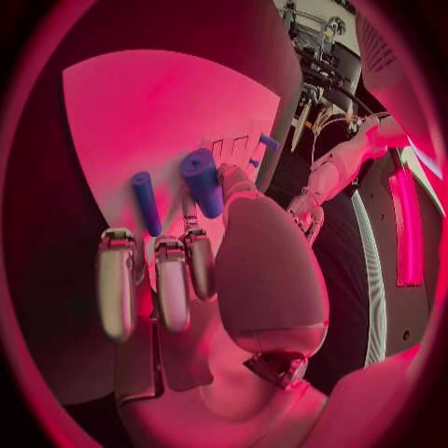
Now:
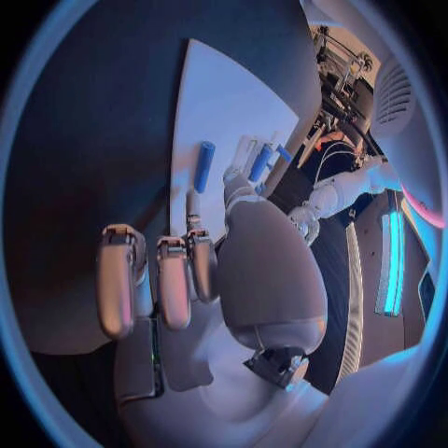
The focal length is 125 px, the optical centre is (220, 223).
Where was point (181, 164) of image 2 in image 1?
[122, 215]
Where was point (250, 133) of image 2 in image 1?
[215, 135]
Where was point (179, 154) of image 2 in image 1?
[113, 206]
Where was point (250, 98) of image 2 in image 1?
[197, 90]
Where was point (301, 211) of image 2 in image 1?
[301, 200]
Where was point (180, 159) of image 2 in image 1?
[117, 210]
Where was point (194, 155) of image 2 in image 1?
[136, 197]
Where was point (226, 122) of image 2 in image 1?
[168, 137]
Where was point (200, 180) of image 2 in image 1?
[151, 224]
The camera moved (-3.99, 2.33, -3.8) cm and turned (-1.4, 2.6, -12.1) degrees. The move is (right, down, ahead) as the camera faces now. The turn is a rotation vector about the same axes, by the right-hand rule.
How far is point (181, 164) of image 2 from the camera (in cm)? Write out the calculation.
Same point in image 1: (122, 215)
Lens distortion: too large to triangulate
Depth: about 11.6 cm
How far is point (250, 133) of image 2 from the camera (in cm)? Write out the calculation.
Same point in image 1: (215, 135)
Lens distortion: too large to triangulate
Depth: about 17.0 cm
